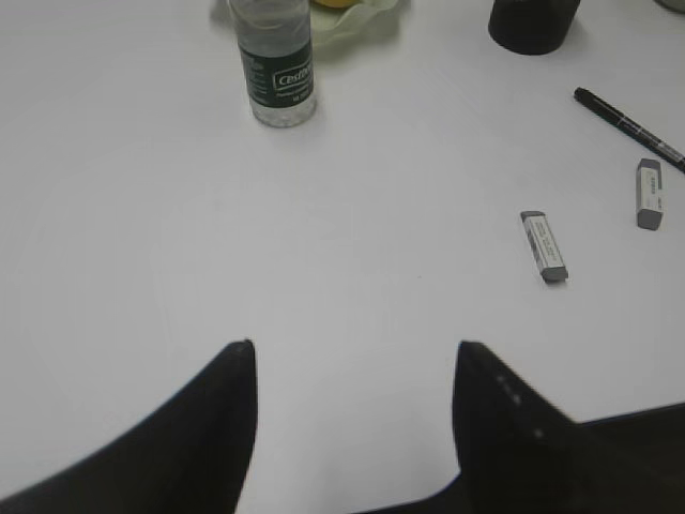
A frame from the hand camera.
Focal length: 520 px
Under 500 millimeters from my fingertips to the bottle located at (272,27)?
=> Yes
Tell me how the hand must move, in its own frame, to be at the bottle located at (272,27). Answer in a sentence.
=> It's 56 millimeters to the left, 81 millimeters up and 317 millimeters forward.
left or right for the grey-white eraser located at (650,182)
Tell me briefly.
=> right
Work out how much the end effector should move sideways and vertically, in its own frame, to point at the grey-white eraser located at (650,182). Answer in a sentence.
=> Move the gripper 241 millimeters to the right and 35 millimeters down.
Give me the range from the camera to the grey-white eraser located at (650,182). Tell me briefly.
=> 425 millimeters.
